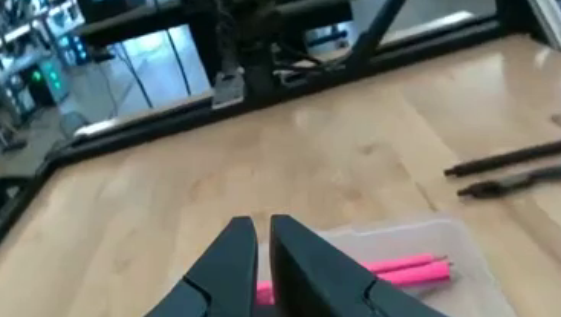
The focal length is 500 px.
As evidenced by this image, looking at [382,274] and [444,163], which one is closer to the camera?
[382,274]

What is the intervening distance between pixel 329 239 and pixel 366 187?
107mm

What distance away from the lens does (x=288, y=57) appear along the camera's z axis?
2.582 feet

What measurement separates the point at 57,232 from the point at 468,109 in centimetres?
49.3

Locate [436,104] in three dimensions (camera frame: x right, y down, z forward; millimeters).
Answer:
(177, -62, 598)

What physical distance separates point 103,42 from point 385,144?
93.3cm

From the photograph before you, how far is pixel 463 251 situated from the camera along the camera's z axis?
0.374 metres

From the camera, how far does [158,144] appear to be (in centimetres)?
74.5

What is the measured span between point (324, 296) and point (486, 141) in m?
0.466

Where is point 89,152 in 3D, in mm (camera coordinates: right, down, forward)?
(-311, -10, 771)

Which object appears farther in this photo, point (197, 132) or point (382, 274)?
point (197, 132)

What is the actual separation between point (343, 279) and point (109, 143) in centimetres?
74.8

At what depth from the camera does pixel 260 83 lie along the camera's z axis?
0.738m

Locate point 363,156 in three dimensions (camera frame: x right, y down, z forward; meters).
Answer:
(0.084, -0.002, 0.538)

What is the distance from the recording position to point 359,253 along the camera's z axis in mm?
381

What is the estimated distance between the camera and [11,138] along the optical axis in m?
3.976

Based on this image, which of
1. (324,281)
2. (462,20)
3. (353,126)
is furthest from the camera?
(462,20)

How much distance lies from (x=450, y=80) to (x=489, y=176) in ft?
0.765

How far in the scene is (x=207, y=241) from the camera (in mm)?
473

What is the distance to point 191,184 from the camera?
0.590m

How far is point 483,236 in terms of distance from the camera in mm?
384

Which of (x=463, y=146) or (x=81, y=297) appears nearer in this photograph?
(x=81, y=297)

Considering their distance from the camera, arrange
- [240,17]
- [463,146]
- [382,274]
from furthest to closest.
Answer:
[240,17], [463,146], [382,274]
